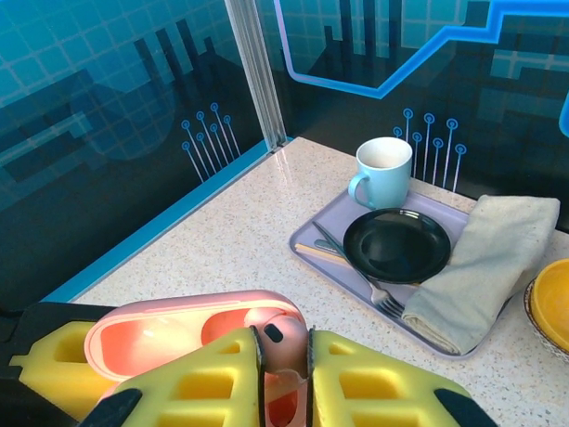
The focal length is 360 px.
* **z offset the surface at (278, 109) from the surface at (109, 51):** 0.257 m.
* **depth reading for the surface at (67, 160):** 0.591 m.
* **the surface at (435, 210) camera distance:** 0.589 m.
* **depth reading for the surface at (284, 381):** 0.094 m.
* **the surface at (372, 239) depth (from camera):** 0.554 m.
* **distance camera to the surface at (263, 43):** 0.732 m.
